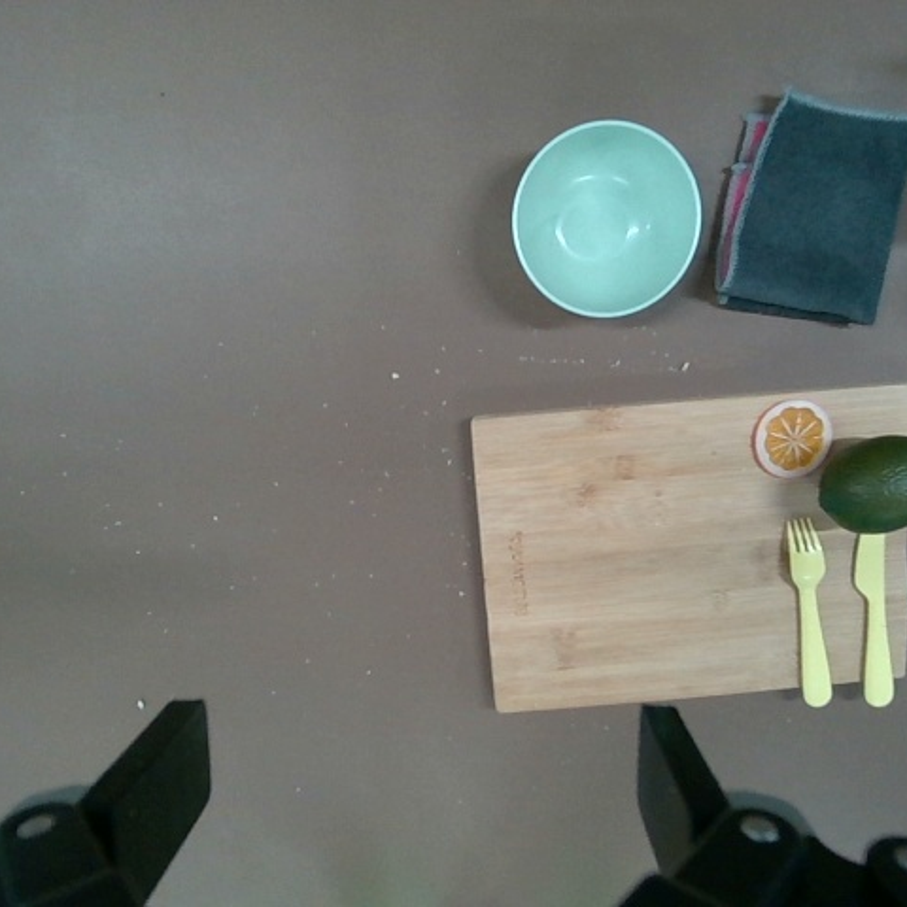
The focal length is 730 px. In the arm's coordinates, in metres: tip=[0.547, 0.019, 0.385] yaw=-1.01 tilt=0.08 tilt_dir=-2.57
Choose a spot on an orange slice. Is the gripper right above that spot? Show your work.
Orange slice: pixel (790, 439)
Spot straight below the gripper: (458, 435)
Offset right in the picture ≈ 0.243 m
Offset up in the picture ≈ -0.004 m
Picture right, in the arm's axes = (cos(yaw), sin(yaw)) = (cos(-1.01), sin(-1.01)) = (0.532, -0.847)
Picture up, in the arm's axes = (-sin(yaw), cos(yaw)) = (0.847, 0.532)
Move = offset right × picture right + offset up × picture up = 0.243 × (0.532, -0.847) + (-0.004) × (0.847, 0.532) = (0.126, -0.208) m
Goal = tip + move = (0.547, 0.019) + (0.126, -0.208) = (0.673, -0.189) m
Distance to move = √(0.126² + (-0.208)²) = 0.243 m
Lined up (within 0.02 m)? 0.243 ≥ 0.02, so no
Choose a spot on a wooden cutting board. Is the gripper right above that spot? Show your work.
Wooden cutting board: pixel (632, 520)
Spot straight below the gripper: (458, 435)
Offset right in the picture ≈ 0.129 m
Offset up in the picture ≈ -0.065 m
Picture right, in the arm's axes = (cos(yaw), sin(yaw)) = (cos(-1.01), sin(-1.01)) = (0.532, -0.847)
Picture up, in the arm's axes = (-sin(yaw), cos(yaw)) = (0.847, 0.532)
Move = offset right × picture right + offset up × picture up = 0.129 × (0.532, -0.847) + (-0.065) × (0.847, 0.532) = (0.014, -0.144) m
Goal = tip + move = (0.547, 0.019) + (0.014, -0.144) = (0.561, -0.125) m
Distance to move = √(0.014² + (-0.144)²) = 0.145 m
Lined up (within 0.02 m)? 0.145 ≥ 0.02, so no
